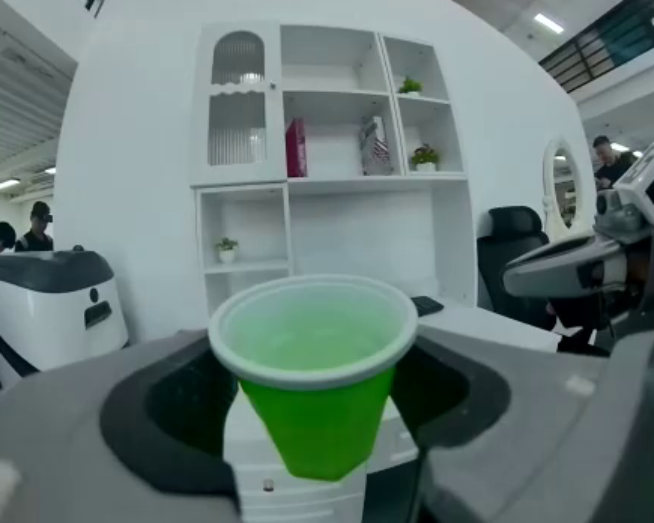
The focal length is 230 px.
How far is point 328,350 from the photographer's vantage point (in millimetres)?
124

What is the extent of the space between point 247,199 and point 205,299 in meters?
0.386

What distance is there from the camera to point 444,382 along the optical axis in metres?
0.079

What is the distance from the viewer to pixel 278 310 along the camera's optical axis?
11.8cm

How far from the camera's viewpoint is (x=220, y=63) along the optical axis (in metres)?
0.518

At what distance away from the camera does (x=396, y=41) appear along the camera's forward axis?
2.109 ft

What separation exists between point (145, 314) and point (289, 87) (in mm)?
1149

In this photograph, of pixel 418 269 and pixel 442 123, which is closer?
pixel 442 123

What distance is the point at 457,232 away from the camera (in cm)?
87.9

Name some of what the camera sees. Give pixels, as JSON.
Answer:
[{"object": "cup", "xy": [314, 376]}]

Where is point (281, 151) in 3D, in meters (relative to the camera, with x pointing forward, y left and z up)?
(0.602, 0.131, 0.323)

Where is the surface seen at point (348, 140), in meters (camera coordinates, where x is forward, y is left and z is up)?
(0.880, -0.099, 0.515)

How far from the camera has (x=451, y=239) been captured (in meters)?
0.919

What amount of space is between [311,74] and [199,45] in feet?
1.670

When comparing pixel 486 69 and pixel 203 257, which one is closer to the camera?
pixel 203 257

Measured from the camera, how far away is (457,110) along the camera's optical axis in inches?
38.07

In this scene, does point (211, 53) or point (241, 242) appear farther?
point (241, 242)

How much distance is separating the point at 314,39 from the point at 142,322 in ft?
4.833
